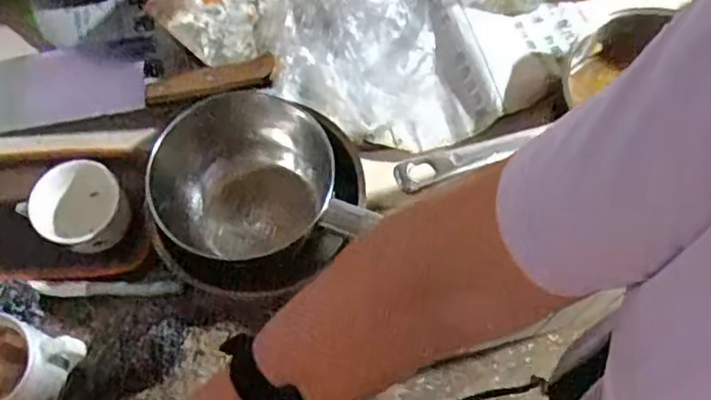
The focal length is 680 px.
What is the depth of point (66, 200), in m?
0.542
